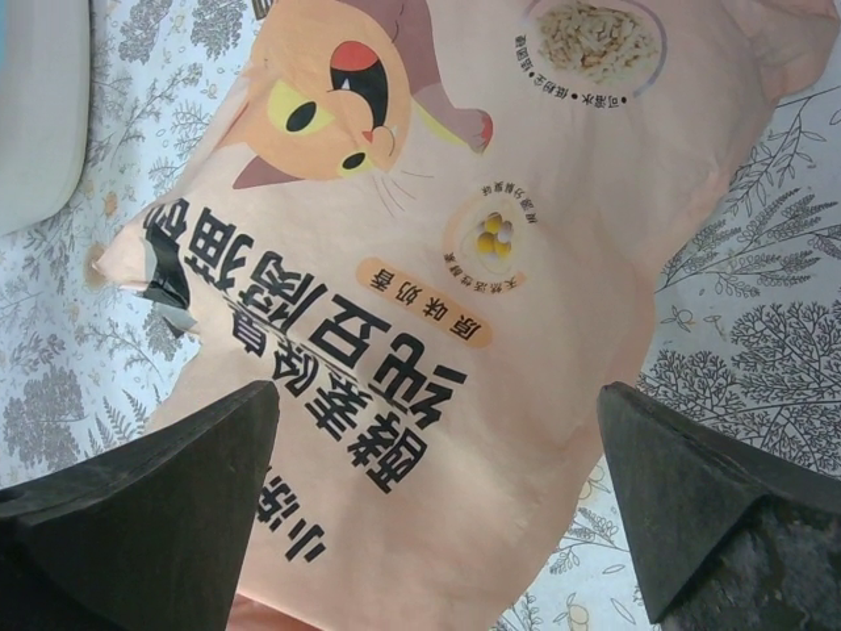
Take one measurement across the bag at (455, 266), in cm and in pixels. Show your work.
Actual span ≈ 19.1 cm
Edges: (209, 129), (637, 368)
Apparent span = √((637 - 209)² + (368 - 129)²) = 490 px
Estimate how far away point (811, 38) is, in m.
0.211
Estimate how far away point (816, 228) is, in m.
0.218
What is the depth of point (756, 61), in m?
0.201
